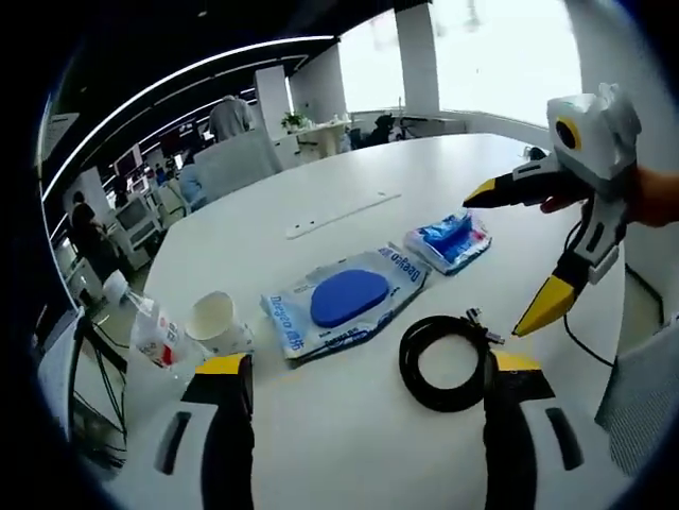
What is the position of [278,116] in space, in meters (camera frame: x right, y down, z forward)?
(-2.001, -3.526, 4.359)

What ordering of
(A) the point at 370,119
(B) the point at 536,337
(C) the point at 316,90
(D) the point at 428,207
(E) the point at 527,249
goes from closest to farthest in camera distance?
1. (B) the point at 536,337
2. (E) the point at 527,249
3. (D) the point at 428,207
4. (A) the point at 370,119
5. (C) the point at 316,90

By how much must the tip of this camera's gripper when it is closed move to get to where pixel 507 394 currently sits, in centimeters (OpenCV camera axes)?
(5.7, -0.2, -6.6)

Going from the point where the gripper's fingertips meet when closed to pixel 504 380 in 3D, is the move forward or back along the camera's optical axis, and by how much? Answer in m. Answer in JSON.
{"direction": "back", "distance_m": 0.057}

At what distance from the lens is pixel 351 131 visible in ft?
7.505

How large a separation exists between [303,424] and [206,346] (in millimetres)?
129

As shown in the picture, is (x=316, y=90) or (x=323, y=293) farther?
(x=316, y=90)

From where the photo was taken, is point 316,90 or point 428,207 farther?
point 316,90

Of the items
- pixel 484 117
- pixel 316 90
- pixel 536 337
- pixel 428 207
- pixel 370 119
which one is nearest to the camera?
pixel 536 337

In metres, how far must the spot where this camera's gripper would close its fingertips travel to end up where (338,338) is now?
0.128

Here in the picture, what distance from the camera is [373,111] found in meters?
2.433

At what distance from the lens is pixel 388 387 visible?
0.664 feet

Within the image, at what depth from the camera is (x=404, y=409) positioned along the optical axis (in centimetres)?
18.1

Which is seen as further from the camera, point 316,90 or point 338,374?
point 316,90

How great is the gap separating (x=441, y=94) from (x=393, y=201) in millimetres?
2591

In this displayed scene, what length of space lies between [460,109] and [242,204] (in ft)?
8.553

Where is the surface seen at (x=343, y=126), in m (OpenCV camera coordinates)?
(-0.268, -2.047, 2.975)

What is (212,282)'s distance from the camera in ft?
1.220

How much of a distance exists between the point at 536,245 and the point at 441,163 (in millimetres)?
530

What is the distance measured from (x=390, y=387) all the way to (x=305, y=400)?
91 millimetres

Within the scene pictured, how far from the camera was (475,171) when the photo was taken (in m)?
0.649

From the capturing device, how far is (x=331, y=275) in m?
0.324

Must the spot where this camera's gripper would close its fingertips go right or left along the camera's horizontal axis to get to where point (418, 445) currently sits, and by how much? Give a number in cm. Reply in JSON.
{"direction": "right", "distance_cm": 5.5}

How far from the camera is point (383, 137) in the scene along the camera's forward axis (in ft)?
7.623

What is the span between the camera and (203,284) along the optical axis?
0.372m

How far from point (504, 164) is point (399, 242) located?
0.728m

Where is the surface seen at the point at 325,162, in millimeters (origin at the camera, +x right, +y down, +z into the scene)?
(-157, -440, 916)
